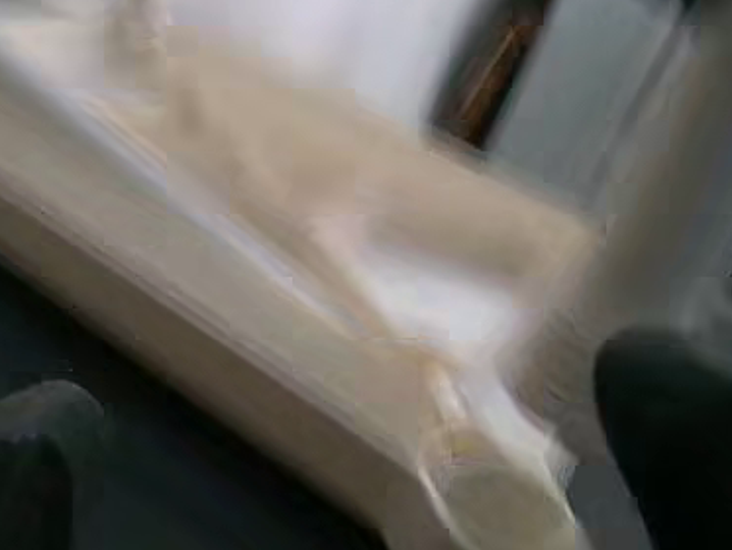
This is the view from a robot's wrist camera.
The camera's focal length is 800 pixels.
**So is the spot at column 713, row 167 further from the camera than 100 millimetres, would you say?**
Yep

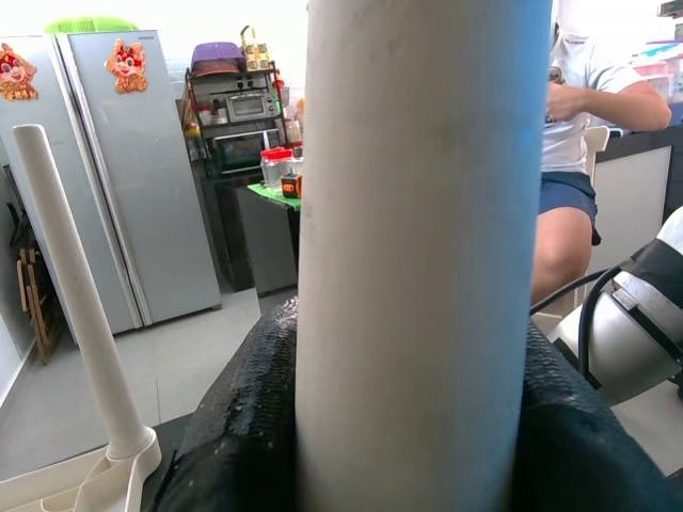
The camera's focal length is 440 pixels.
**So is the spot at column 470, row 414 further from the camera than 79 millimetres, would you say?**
Nope

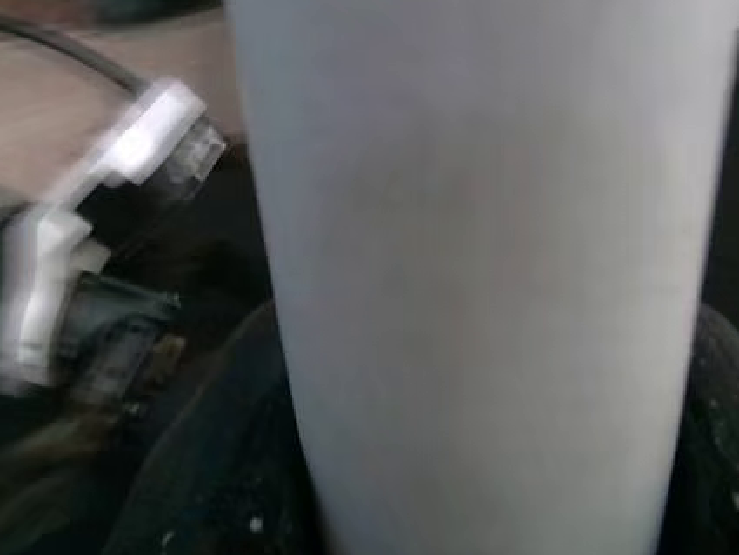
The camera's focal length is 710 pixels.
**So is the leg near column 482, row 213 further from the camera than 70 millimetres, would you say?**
Nope

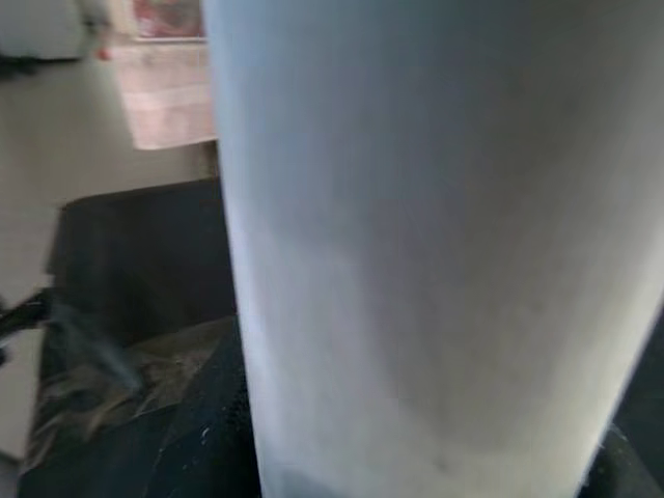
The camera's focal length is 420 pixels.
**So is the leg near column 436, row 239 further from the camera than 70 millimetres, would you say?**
Nope

